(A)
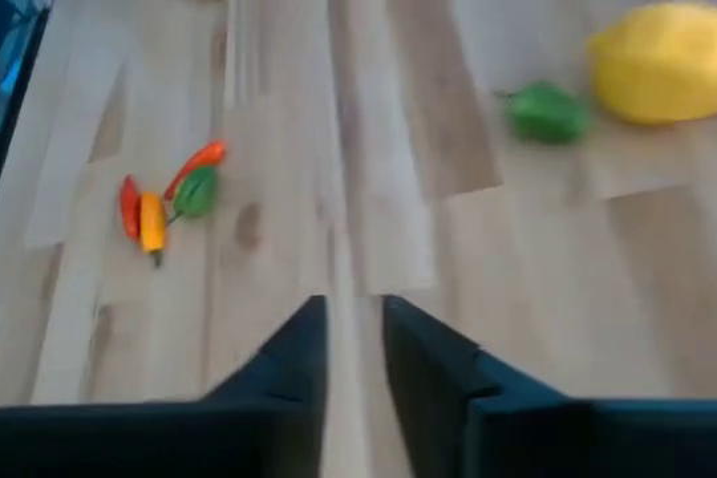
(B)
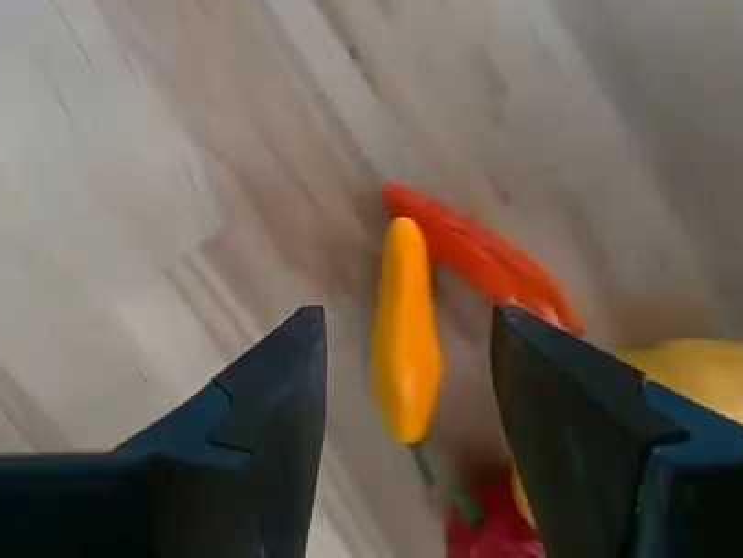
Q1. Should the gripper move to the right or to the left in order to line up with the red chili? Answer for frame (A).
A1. Left

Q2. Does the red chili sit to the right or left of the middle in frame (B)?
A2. Right

